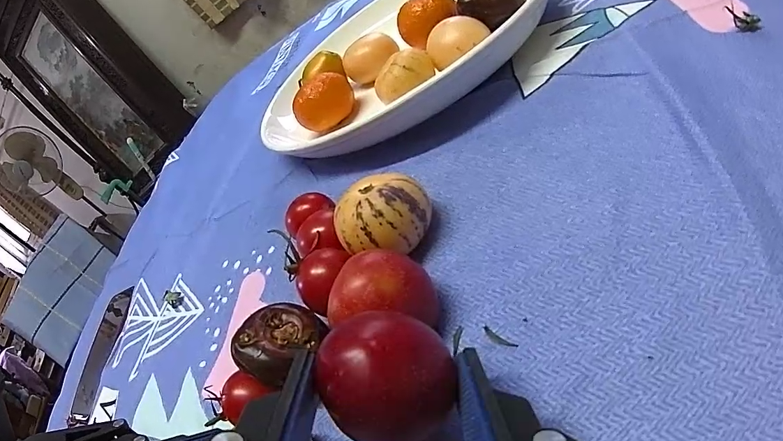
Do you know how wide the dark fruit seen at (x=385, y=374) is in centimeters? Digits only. 3.6
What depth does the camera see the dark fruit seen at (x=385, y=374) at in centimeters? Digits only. 10.4
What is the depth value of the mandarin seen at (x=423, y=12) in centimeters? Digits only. 25.8
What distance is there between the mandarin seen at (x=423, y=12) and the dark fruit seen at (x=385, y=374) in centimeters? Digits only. 24.8
